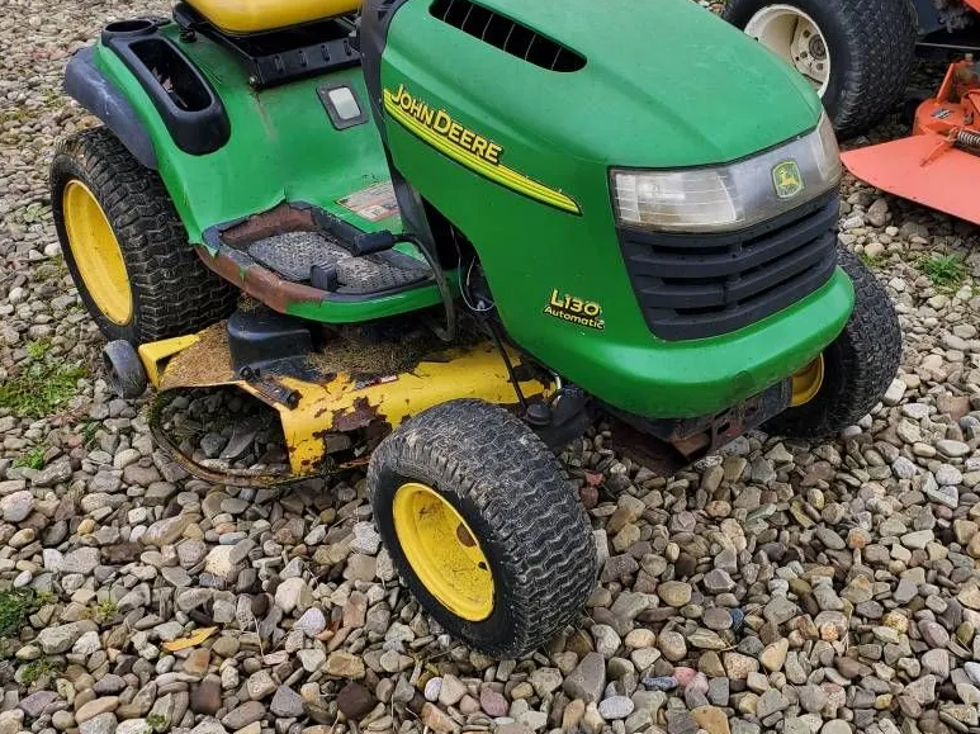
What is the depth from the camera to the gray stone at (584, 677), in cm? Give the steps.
Edge pixels: (589, 653), (589, 702)
True size parallel to the image plane ≈ 9.6 cm
Size in the image = 702 - 653 = 49 px
Focal length ≈ 1140 px
Depth = focal length × true size / size in the image = 1140 × 9.6 / 49 = 223.3 cm
